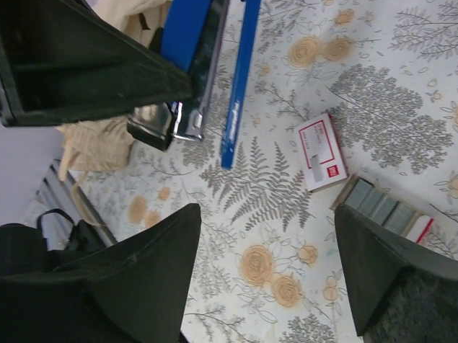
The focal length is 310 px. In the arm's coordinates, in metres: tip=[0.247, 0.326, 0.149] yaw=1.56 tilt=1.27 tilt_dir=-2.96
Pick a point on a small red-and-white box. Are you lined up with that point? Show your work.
Small red-and-white box: pixel (324, 169)
Spot straight below the gripper: (358, 242)
Gap right in the image ≈ -0.022 m
Gap up in the image ≈ 0.066 m
Image right, in the arm's axes = (cos(yaw), sin(yaw)) = (cos(1.56), sin(1.56)) = (0.011, 1.000)
Image up, in the arm's axes = (-sin(yaw), cos(yaw)) = (-1.000, 0.011)
Move = gap right × image right + gap up × image up = -0.022 × (0.011, 1.000) + 0.066 × (-1.000, 0.011) = (-0.066, -0.021) m
New position = tip + move = (0.247, 0.326) + (-0.066, -0.021) = (0.181, 0.305) m
Distance to move = √((-0.066)² + (-0.021)²) = 0.069 m
Lined up (within 0.02 m)? 0.069 ≥ 0.02, so no
